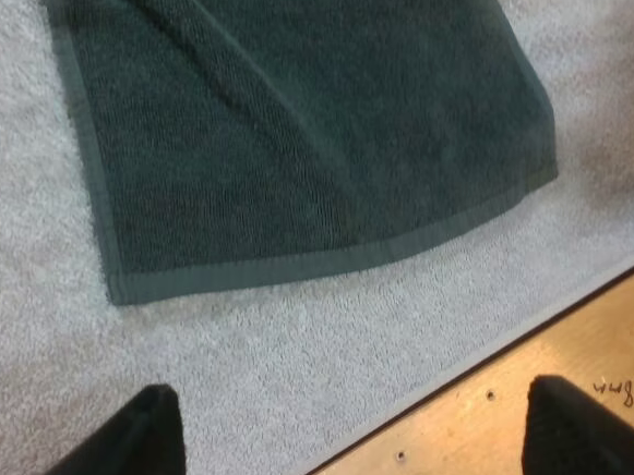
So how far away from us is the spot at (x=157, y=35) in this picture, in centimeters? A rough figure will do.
about 33 centimeters
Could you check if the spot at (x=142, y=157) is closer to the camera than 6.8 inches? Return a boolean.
false
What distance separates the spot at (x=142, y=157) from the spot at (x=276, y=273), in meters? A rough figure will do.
about 0.09 meters
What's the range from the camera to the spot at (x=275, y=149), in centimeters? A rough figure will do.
about 34 centimeters
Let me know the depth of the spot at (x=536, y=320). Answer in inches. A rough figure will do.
about 16 inches
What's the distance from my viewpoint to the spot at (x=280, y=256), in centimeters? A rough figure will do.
about 34 centimeters
